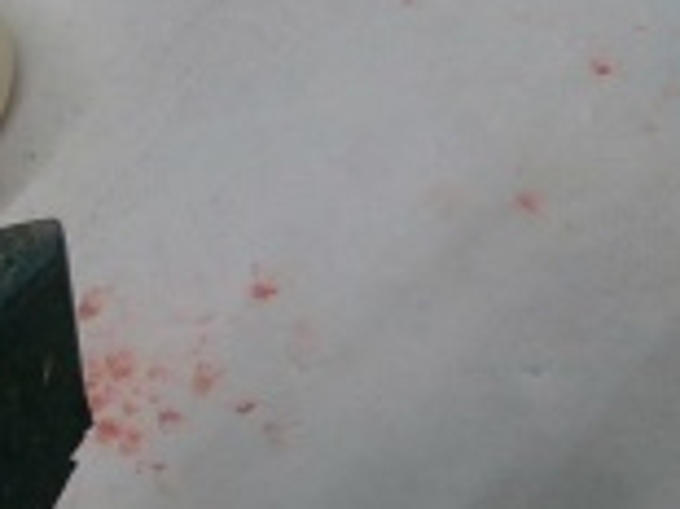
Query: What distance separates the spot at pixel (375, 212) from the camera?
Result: around 16.2 cm
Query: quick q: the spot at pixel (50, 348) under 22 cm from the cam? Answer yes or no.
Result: yes
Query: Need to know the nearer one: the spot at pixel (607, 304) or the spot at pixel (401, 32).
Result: the spot at pixel (607, 304)
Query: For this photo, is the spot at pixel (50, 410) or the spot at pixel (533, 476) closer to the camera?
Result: the spot at pixel (50, 410)
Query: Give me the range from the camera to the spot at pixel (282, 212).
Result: around 16.8 cm
